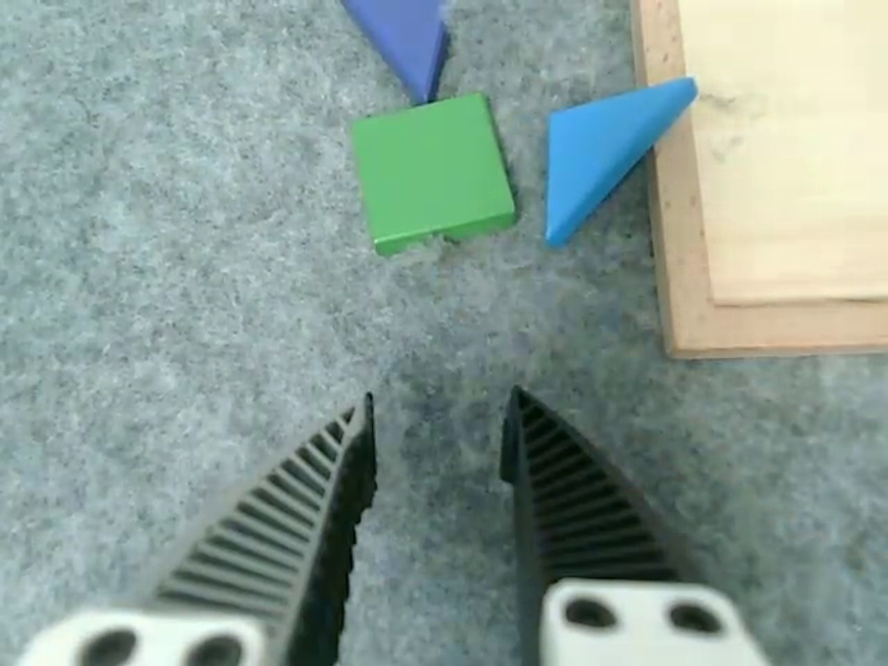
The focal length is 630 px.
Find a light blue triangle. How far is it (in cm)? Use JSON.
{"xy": [600, 138], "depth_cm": 14.7}
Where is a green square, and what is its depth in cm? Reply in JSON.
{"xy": [429, 169], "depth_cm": 15.5}
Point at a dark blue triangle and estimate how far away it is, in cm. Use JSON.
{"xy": [403, 36], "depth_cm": 16.5}
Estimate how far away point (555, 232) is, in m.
0.150
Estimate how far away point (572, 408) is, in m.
0.149
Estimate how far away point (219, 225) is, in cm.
16.7
